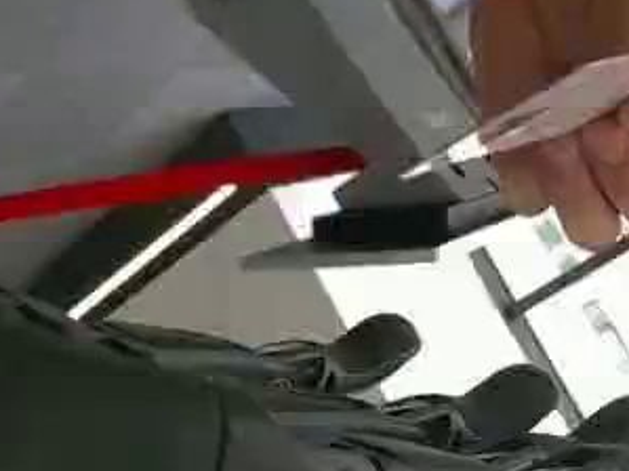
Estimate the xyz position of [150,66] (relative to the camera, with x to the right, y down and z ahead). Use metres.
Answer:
(-0.480, -0.521, 2.924)

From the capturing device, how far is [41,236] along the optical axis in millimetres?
3910

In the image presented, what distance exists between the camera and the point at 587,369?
419.2 centimetres

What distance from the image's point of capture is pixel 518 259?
4.329 meters

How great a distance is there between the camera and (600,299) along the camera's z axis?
410.9 centimetres

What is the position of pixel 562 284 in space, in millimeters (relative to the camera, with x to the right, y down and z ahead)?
(1166, 236, 4169)

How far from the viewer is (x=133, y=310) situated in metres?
4.111

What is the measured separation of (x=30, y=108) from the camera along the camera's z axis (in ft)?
9.239

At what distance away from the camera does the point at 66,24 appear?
8.088 feet

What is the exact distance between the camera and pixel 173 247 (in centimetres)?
393.1

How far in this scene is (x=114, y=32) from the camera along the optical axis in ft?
8.617
